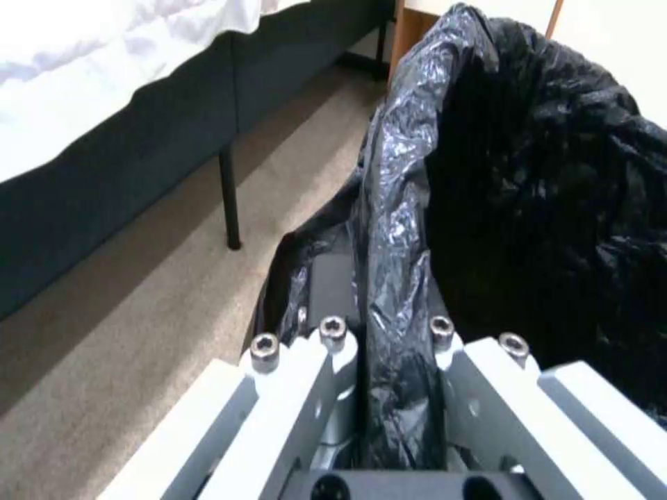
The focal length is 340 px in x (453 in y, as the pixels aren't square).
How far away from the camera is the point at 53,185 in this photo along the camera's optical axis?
1.038 feet

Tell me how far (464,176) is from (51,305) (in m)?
0.660

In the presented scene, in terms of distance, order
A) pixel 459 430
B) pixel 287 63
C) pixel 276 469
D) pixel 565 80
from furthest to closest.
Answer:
pixel 287 63 → pixel 565 80 → pixel 459 430 → pixel 276 469

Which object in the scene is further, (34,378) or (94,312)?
(94,312)

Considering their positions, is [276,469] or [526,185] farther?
[526,185]

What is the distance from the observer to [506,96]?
0.162 m

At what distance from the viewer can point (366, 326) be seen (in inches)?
3.68

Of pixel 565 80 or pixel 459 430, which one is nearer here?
pixel 459 430

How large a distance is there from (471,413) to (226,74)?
0.519 m

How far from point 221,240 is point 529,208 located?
61.0 centimetres

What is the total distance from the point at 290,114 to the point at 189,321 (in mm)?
676

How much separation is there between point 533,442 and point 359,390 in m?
0.045

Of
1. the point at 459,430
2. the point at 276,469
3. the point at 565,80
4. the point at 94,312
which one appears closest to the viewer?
the point at 276,469

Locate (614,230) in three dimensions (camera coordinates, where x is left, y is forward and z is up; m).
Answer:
(-0.150, 0.179, 0.007)

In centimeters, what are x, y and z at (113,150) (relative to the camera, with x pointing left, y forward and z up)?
(23.6, 36.5, 7.9)

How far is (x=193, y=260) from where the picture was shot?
0.657m

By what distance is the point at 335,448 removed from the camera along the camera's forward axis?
0.093 metres

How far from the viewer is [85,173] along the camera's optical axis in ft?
1.124

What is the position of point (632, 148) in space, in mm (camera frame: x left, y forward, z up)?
(-148, 166, 37)

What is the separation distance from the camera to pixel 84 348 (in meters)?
0.518

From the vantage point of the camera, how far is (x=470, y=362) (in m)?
0.080

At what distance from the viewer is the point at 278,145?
96.0 centimetres

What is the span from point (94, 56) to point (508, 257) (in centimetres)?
32.1
